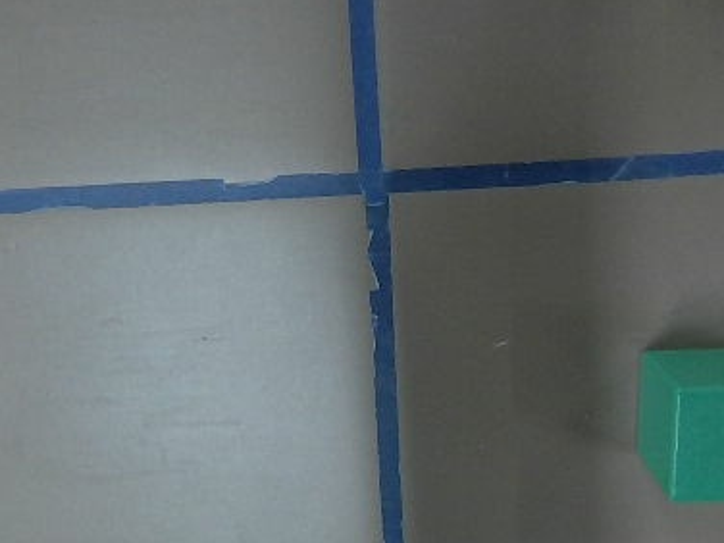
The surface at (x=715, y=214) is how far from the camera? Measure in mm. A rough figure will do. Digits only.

378

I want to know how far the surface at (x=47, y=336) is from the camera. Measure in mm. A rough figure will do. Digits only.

394

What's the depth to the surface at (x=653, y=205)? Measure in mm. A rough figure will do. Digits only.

378

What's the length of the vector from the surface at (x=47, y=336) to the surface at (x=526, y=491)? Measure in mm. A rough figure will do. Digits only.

228

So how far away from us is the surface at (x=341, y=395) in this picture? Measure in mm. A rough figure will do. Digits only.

398

